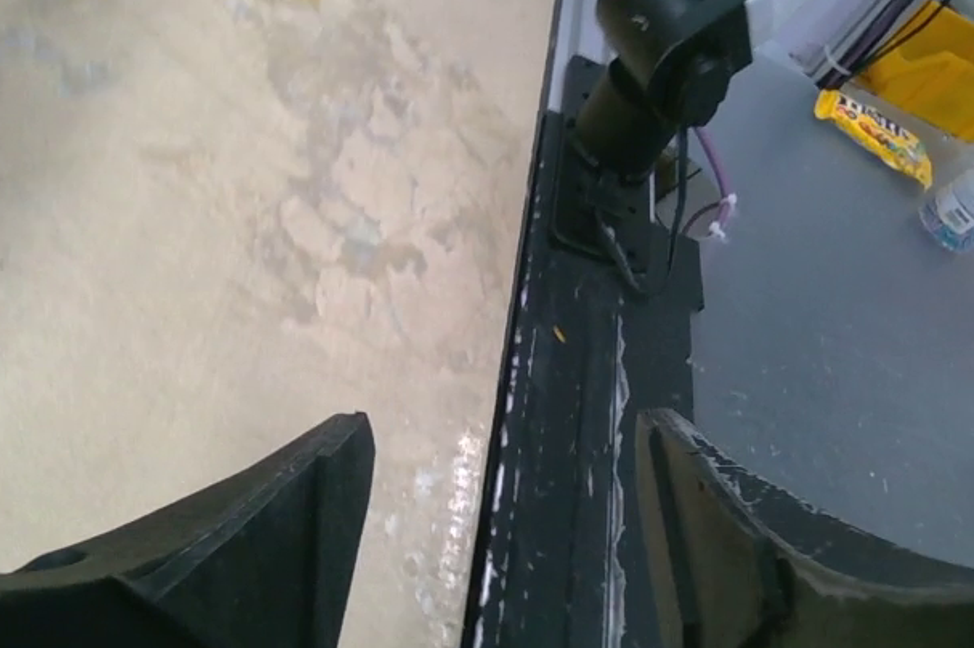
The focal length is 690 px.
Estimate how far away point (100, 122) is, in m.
0.34
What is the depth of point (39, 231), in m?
0.30
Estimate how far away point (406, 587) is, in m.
0.29
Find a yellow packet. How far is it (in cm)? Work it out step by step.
Location: (854, 117)
Endpoints: (818, 95), (931, 169)
Size in pixels = sqrt((931 - 818)^2 + (169 - 95)^2) = 135 px
Actual size: about 13.6 cm
Depth = focal length * actual size / size in pixels = 690 * 13.6 / 135 = 69.5 cm
